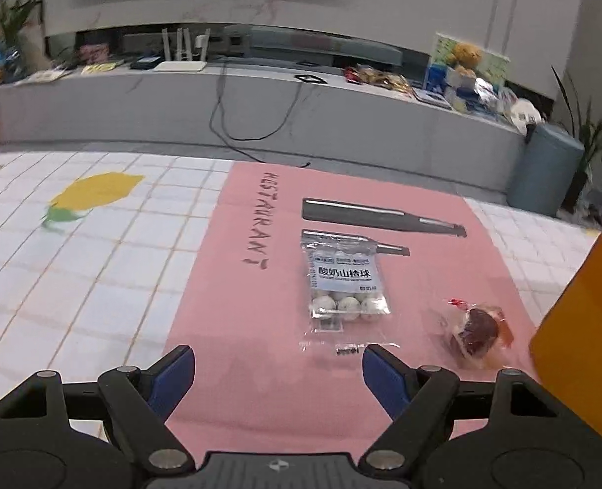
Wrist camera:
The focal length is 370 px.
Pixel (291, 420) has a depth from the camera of 18.6 cm.
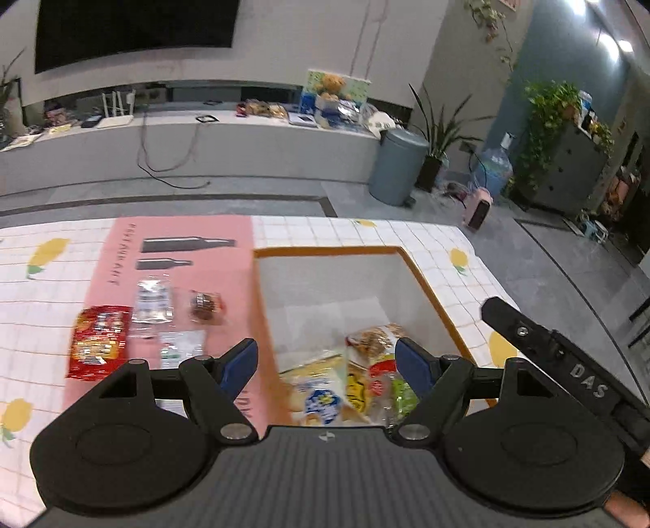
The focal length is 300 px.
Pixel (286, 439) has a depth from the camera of 5.8 cm.
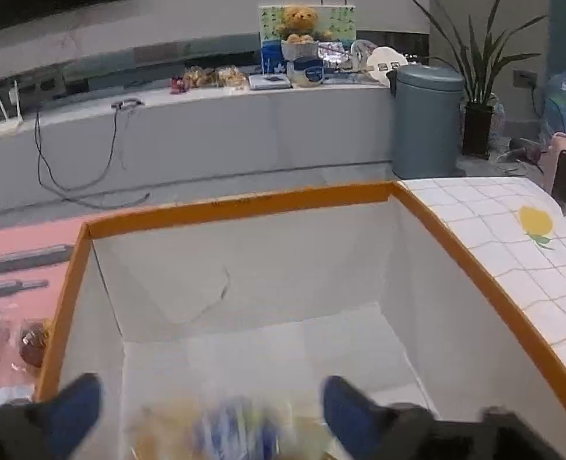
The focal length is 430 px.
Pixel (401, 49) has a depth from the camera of 169.3 cm.
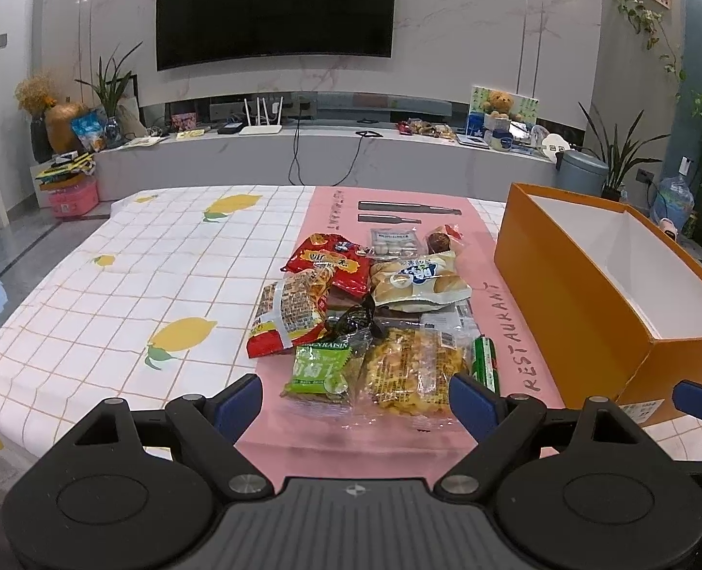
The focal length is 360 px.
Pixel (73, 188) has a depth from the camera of 144.5 cm.
